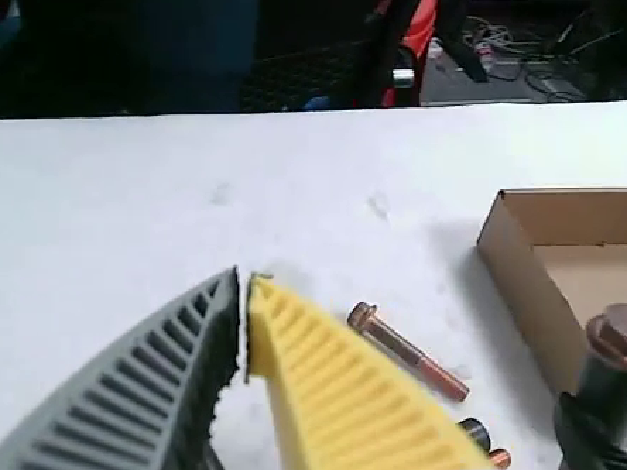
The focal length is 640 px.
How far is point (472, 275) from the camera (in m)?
0.399
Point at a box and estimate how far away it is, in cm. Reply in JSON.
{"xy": [565, 254], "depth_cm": 42.2}
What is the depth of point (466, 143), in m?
0.516
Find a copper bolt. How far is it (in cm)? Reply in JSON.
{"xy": [362, 319], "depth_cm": 34.6}
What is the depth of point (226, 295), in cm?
11.5
